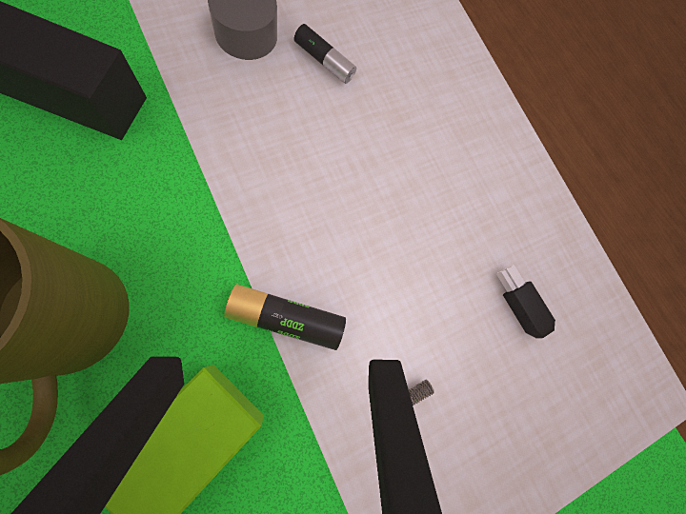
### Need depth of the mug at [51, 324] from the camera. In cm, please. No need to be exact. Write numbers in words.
Fifteen centimetres.

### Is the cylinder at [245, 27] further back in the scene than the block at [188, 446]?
Yes.

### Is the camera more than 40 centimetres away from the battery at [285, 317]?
No.

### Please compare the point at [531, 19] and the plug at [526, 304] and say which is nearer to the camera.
The plug at [526, 304].

